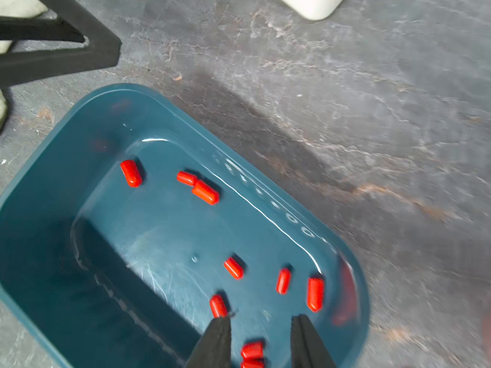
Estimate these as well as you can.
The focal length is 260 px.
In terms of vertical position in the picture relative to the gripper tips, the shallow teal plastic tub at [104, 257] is further up.
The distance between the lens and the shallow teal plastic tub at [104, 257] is 9.0 inches.
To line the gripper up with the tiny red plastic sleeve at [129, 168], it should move 4.7 inches to the left and 0.1 inches up.
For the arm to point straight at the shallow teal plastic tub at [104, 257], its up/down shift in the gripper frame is 2.5 inches down.
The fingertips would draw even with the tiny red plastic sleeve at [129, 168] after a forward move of 5.9 inches.
